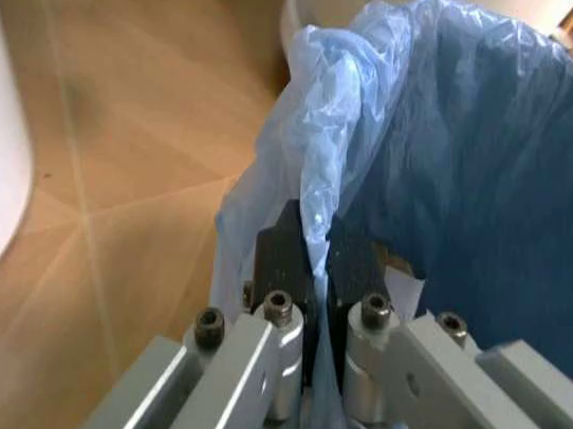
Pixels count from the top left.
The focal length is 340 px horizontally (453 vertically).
Question: What's the range from the camera to the blue bag seen at (450,135)?
Answer: 0.204 m

Question: What distance separates the point at (302,16) from the camera?
Answer: 0.591 m

Question: How far does the point at (89,351) lie from the point of view of this shot?
Answer: 0.374 m

Question: Estimate the distance between the camera and the point at (443,49).
Answer: 0.168 m

Question: I want the one farther from the camera, the point at (438,117) or the point at (410,21).
Answer: The point at (438,117)

Question: How far does the camera sit from the point at (395,66)?
Answer: 0.146 m

Question: How far is the point at (454,110) from me, looking through this camera?
Answer: 0.192 m

